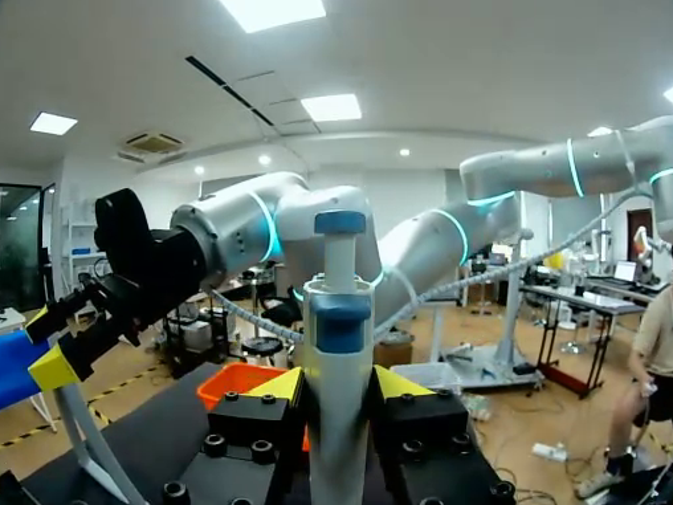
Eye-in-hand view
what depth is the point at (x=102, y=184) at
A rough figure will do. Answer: 3.48 meters
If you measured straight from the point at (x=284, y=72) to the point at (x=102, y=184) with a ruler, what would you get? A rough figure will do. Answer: 3.81 meters
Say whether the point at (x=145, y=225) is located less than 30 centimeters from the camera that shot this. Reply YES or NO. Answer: YES
